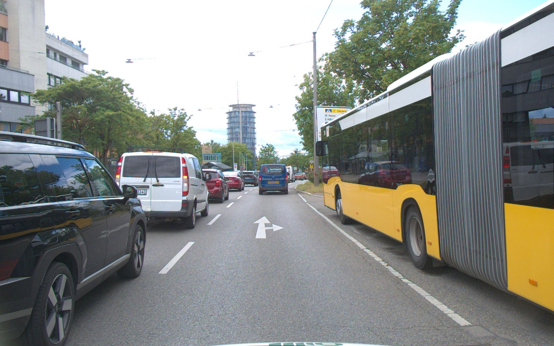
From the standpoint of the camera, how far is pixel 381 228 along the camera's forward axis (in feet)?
29.9

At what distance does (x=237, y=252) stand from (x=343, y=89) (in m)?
27.7

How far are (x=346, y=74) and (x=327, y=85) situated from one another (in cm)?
1691

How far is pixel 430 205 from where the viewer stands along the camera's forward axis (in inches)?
260

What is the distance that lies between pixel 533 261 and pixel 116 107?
5120cm

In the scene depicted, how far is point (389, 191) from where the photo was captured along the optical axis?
841 centimetres

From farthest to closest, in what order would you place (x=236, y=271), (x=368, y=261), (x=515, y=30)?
(x=368, y=261) > (x=236, y=271) > (x=515, y=30)

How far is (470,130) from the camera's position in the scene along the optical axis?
5390 millimetres

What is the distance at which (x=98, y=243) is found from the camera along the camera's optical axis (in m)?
4.69

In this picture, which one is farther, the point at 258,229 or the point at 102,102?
the point at 102,102

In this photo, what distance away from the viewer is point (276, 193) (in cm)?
2957

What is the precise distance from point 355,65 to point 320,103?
17594 millimetres

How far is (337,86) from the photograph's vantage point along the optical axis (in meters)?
35.1

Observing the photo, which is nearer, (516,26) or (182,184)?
(516,26)

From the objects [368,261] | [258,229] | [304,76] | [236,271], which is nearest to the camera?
[236,271]

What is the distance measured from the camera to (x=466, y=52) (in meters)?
5.46

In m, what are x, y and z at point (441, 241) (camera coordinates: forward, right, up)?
(6.36, 2.18, -0.92)

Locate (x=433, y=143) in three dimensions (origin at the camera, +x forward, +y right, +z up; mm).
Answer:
(6257, 2039, 341)

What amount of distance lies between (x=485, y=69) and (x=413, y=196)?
2655 mm

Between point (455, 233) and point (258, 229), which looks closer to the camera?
point (455, 233)

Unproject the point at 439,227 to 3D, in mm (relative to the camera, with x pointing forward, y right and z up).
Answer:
(6411, 2171, -758)

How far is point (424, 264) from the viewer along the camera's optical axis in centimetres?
704

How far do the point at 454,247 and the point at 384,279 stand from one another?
106 centimetres
